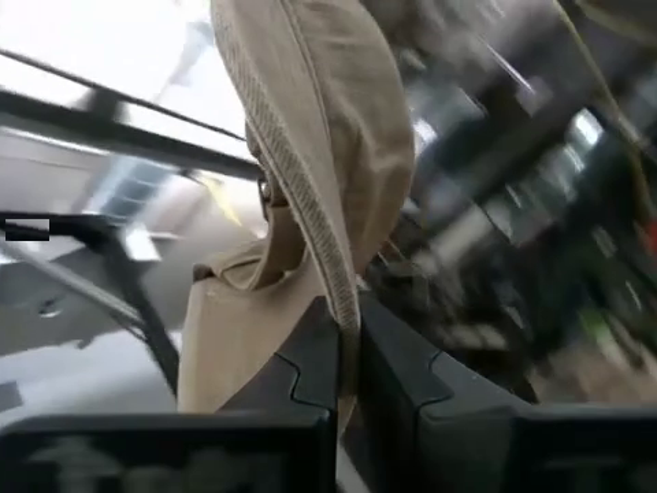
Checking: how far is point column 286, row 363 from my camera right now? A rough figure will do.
Approximately 7 centimeters.
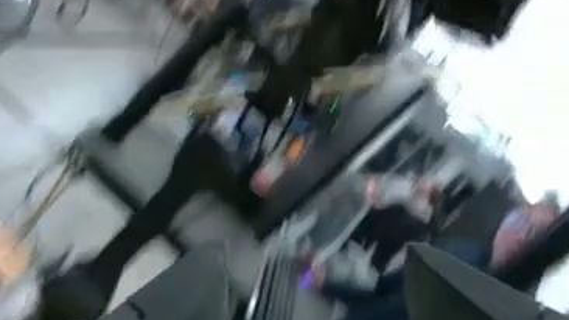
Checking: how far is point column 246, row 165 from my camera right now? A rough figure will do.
Approximately 63 centimeters.
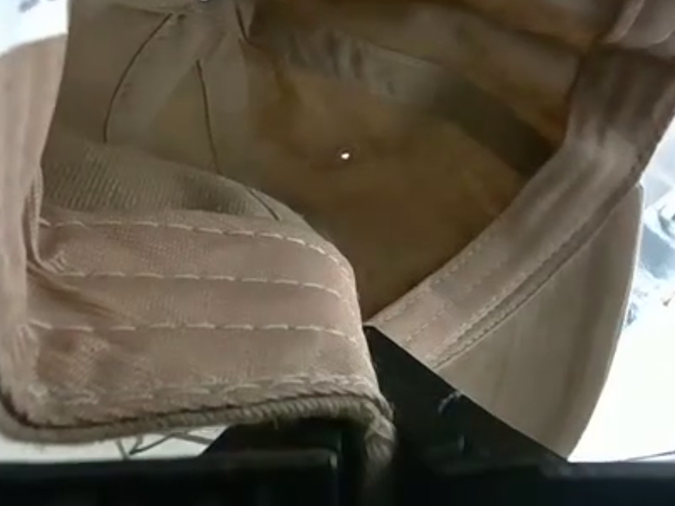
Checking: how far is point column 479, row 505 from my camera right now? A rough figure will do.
Approximately 5 centimeters.
